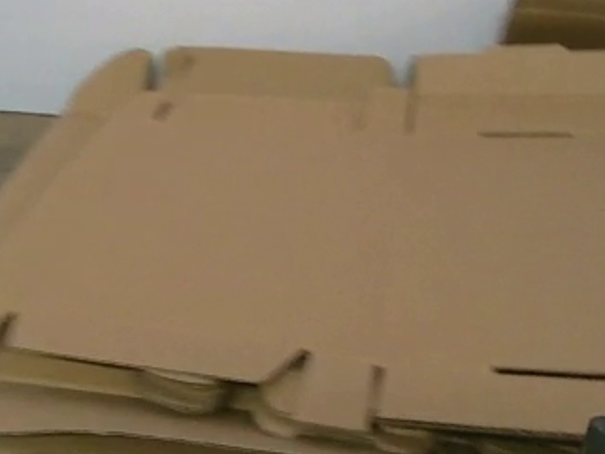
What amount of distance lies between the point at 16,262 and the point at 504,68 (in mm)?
310

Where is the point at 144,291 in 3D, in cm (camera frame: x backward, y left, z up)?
(-32.5, 7.1, -2.8)

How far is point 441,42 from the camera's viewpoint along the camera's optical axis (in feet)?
1.697

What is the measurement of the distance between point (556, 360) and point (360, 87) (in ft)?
0.885

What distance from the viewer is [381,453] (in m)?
0.254

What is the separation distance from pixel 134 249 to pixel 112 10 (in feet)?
0.801

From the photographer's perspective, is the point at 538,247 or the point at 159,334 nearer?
the point at 159,334

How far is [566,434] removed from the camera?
0.810 ft

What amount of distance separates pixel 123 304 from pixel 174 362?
47 millimetres

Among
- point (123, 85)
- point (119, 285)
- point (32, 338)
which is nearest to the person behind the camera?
point (32, 338)

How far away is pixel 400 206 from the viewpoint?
37.9 cm

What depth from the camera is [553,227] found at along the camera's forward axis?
0.358 metres

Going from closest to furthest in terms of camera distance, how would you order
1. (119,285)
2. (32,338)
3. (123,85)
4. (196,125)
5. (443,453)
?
(443,453) → (32,338) → (119,285) → (196,125) → (123,85)

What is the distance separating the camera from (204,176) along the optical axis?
408mm

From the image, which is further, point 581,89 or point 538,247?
point 581,89

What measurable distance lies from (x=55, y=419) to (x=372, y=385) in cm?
11.6

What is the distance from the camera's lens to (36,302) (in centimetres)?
31.7

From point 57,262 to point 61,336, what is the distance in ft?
0.182

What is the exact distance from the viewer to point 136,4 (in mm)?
516

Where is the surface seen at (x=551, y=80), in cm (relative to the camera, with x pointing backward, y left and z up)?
(-45.9, -15.0, 9.0)

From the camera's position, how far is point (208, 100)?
0.480 meters

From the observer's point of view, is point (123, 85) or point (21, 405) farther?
point (123, 85)

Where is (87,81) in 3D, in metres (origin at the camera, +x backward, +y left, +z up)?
(-0.523, 0.157, 0.106)
